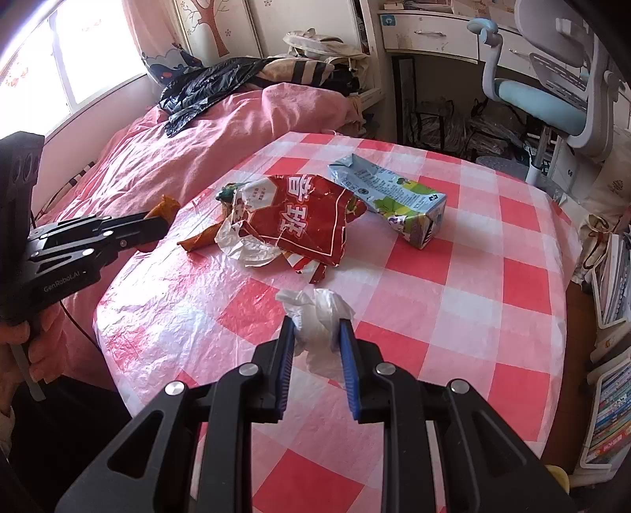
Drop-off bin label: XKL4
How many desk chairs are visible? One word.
One
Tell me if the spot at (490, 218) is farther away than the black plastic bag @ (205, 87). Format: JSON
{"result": false}
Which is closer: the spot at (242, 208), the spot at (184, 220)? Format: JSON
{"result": "spot at (242, 208)"}
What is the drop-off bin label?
The drop-off bin label is XKL4.
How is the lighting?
Bright daylight from a window
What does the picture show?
A gripper reaches toward a crumpled white tissue on a table with a red and white checkered cover, with wrappers and a small carton nearby and a pink bed behind.
